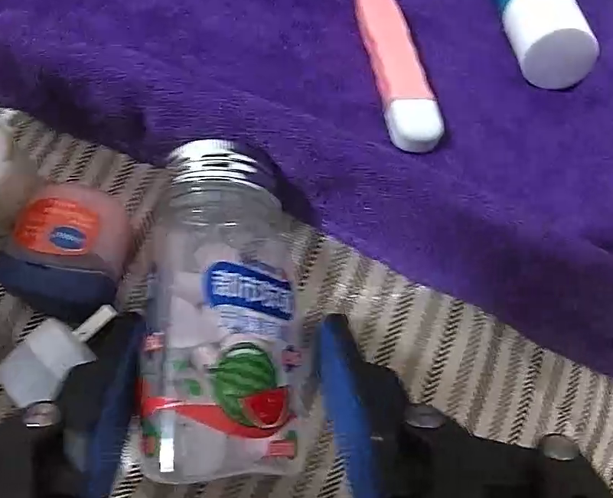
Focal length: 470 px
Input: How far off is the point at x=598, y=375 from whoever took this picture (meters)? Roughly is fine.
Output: 0.13
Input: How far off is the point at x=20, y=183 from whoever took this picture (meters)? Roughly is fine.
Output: 0.11
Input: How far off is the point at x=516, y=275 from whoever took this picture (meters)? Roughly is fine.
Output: 0.12
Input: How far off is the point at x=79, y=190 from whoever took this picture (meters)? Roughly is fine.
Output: 0.12
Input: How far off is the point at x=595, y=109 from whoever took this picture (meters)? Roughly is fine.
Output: 0.15
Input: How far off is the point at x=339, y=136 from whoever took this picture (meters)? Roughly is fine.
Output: 0.11
